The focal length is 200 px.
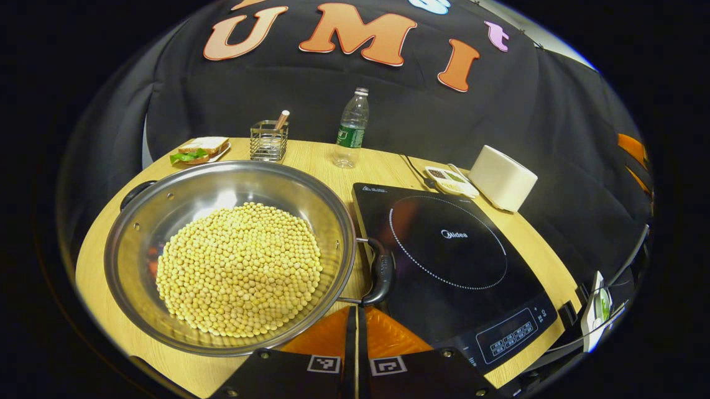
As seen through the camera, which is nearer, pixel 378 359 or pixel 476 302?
pixel 378 359

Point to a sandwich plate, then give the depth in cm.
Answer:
(196, 150), 35.6 cm

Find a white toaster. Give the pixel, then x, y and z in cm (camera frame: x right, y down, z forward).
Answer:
(504,178), at (44.1, -7.9, 46.4)

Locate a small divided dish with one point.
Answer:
(451, 181)

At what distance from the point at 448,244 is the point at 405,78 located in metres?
0.68

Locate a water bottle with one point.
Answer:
(349, 131)

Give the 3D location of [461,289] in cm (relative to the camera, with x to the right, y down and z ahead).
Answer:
(11.4, 10.7, 16.8)

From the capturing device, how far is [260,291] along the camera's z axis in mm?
163

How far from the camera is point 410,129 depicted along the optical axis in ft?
2.39

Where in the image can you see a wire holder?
(268, 140)

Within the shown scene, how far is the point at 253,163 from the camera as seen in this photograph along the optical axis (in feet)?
0.90

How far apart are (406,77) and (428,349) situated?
80.9 cm

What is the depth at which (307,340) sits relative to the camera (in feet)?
0.26

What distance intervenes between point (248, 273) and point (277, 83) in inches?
27.00

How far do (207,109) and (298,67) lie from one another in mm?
403

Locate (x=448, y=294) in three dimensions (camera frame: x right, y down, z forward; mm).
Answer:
(95, 106, 162)

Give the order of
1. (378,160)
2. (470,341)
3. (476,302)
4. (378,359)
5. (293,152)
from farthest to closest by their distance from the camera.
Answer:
(378,160) → (293,152) → (476,302) → (470,341) → (378,359)

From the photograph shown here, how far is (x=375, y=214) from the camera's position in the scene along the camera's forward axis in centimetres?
26.1

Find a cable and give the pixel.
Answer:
(411, 166)

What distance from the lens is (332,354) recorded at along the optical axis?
68 mm

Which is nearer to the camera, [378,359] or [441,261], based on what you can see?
[378,359]

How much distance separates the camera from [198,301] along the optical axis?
12.5 centimetres

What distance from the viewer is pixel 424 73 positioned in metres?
0.57
